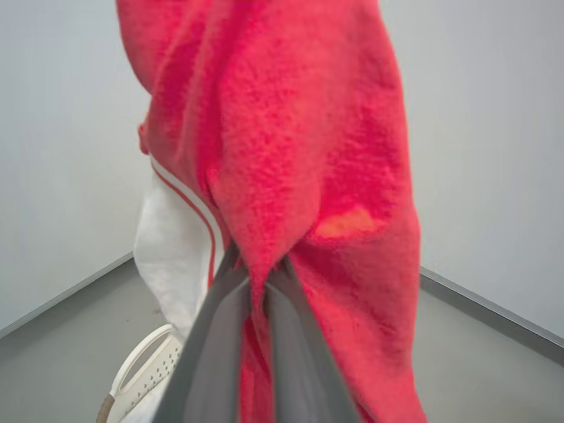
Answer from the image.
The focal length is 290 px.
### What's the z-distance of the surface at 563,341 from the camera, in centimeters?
54.7 cm

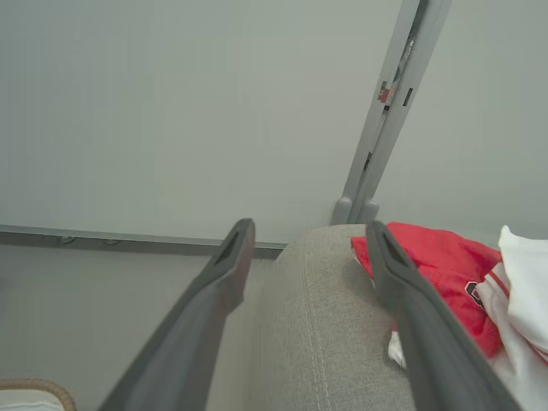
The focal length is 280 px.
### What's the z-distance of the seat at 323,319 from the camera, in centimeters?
26.3 cm

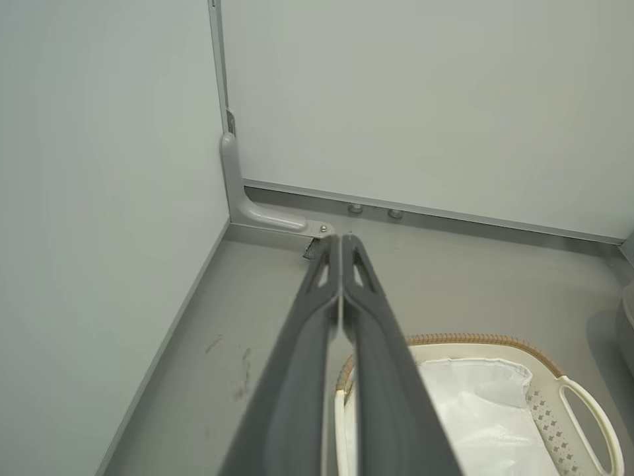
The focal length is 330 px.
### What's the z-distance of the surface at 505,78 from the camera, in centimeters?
52.5 cm

